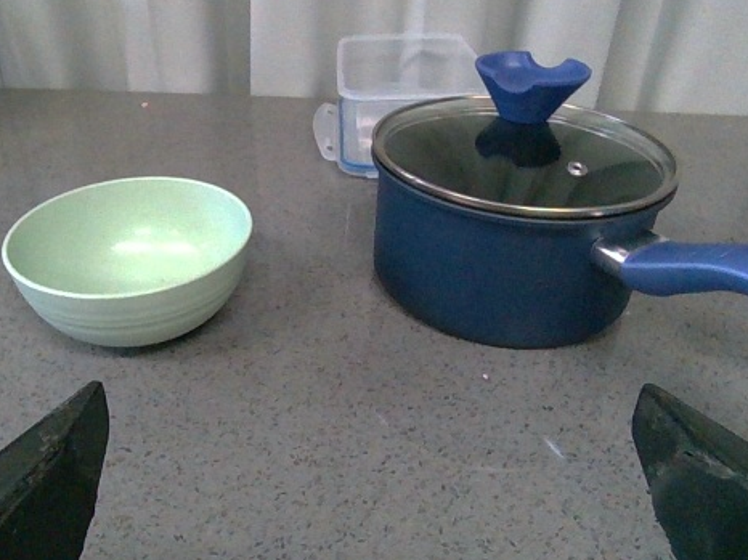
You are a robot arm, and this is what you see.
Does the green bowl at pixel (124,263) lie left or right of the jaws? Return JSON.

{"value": "left"}

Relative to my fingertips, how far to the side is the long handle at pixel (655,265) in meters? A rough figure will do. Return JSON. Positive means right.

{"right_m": 0.15}

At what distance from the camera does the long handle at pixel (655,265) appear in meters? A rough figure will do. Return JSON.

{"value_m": 0.28}

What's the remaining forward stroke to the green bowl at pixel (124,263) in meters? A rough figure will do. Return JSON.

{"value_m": 0.27}

